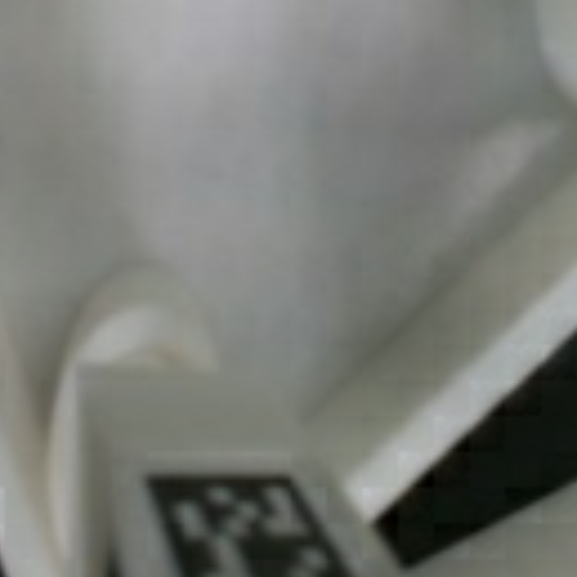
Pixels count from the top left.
1. Kindly provide the distance between pixel (489, 230) and pixel (534, 543). [centimeters]
4.0 centimetres
2. How far back from the lens is pixel (2, 453)? [centimeters]
11.2 centimetres
3. Does the gap between the lens and pixel (418, 266) exceed 24 centimetres? Yes or no?
no
4. Need depth of pixel (123, 158) from the camera. [centimeters]
13.9 centimetres
5. which is deeper pixel (489, 230) or pixel (480, 395)
pixel (489, 230)
6. Please estimate how far pixel (2, 453) lies from pixel (480, 395). [centimeters]
8.5 centimetres
